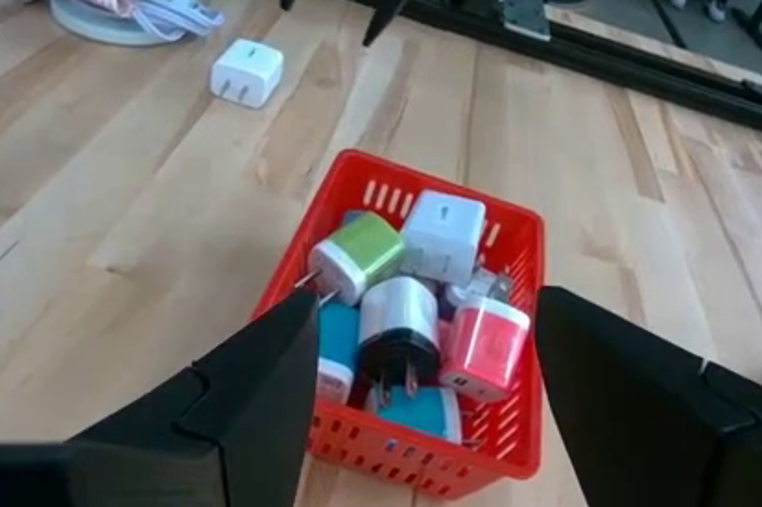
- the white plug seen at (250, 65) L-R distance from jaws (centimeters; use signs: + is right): -10.5
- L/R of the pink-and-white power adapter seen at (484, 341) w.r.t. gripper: right
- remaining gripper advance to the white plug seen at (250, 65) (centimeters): 33.3
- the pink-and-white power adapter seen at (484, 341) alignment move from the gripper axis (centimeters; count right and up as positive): (2.9, -7.7)
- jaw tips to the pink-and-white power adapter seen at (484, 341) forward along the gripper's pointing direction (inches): 4.5
